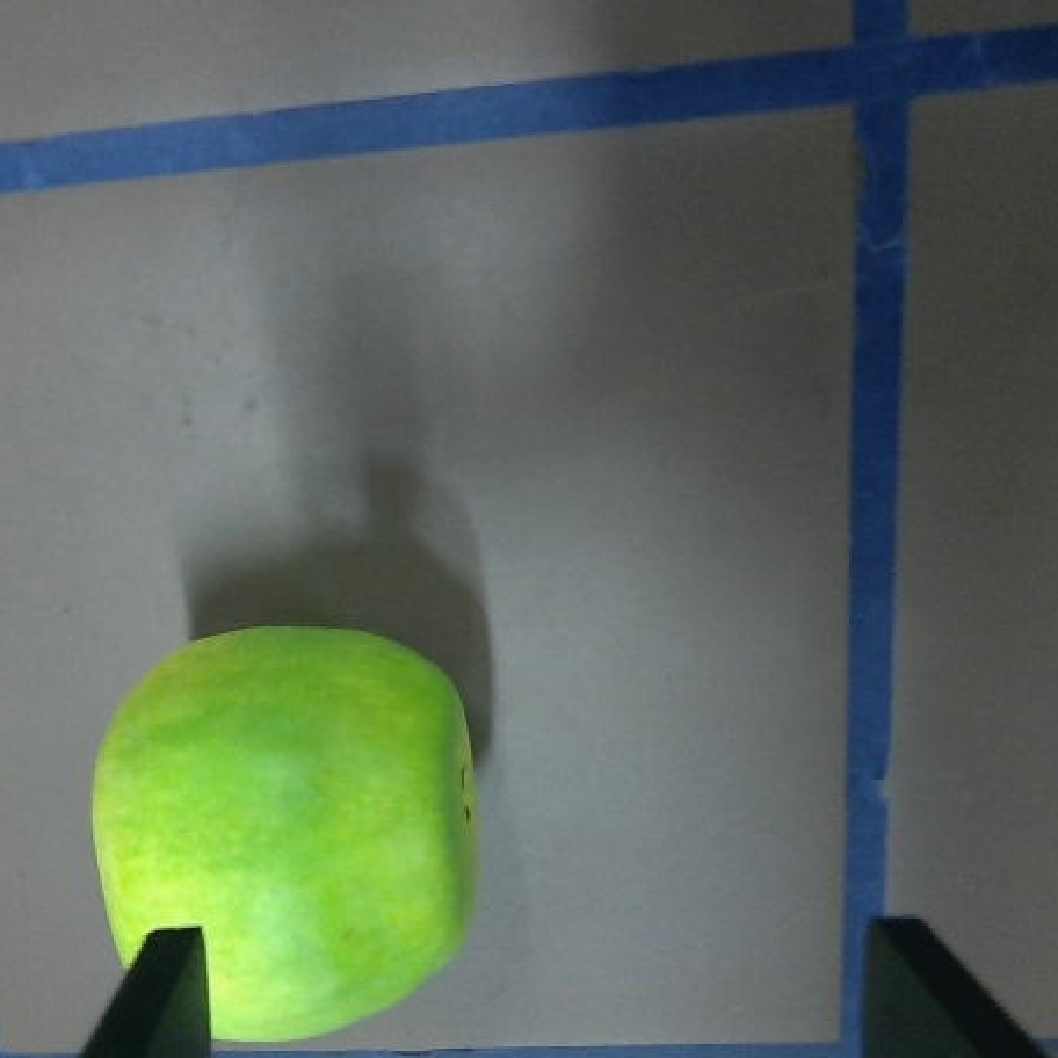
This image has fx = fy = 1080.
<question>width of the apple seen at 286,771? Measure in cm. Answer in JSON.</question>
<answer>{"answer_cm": 7.1}</answer>
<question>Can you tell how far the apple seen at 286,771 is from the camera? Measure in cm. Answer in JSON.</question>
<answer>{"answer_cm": 18.8}</answer>
